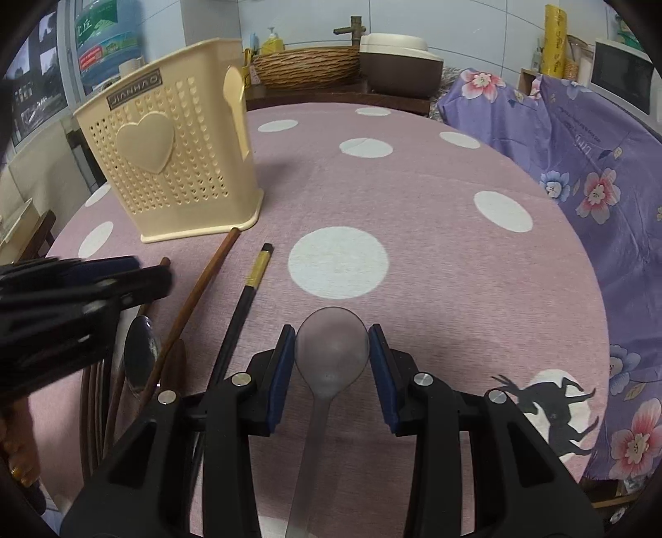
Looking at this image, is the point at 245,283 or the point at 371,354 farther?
the point at 245,283

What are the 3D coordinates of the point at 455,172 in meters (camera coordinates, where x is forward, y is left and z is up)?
(0.267, -0.150, 0.114)

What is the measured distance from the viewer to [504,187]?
24.9 centimetres

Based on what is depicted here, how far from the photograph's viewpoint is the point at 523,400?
103 mm

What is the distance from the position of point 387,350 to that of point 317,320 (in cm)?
4.2

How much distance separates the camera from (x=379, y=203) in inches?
8.87

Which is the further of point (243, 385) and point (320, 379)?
point (320, 379)

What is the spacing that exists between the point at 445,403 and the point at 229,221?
203mm

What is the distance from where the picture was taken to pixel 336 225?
207 mm

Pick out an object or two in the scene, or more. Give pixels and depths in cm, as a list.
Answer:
- translucent plastic spoon (331,352): 11.9 cm

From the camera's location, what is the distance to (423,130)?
14.40 inches

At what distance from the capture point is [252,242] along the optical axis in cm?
19.9

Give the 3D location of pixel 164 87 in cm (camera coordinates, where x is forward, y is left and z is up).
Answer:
(10.5, 10.7, 11.5)

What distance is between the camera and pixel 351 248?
189 mm

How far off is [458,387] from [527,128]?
773 mm

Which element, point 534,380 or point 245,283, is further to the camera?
point 245,283

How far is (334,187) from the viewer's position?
9.70 inches

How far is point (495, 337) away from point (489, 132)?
631mm
